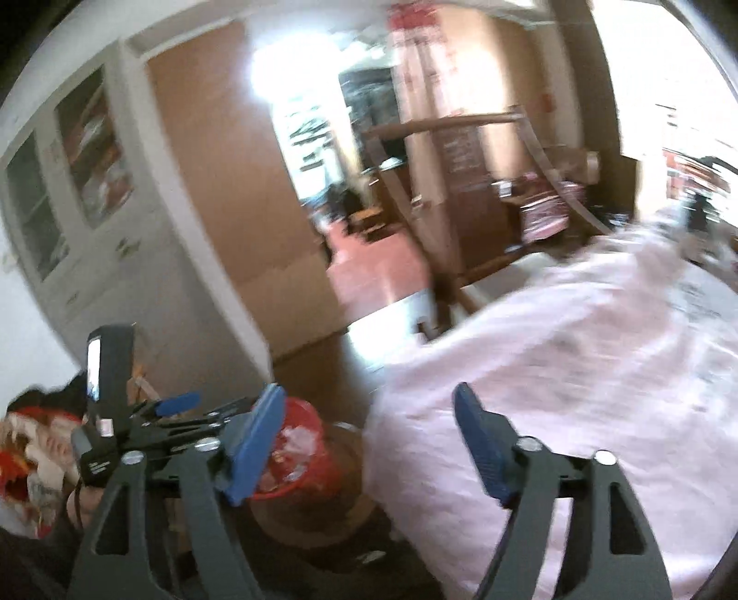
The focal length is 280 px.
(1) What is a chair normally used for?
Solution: It is used for sitting on.
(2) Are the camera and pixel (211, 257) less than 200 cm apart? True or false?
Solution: true
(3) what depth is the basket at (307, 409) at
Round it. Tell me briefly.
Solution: Close to 48 cm.
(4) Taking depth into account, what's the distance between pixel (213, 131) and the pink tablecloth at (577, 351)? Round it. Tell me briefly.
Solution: approx 151 cm
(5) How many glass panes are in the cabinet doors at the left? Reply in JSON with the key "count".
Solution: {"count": 2}
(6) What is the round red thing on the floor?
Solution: A red bin
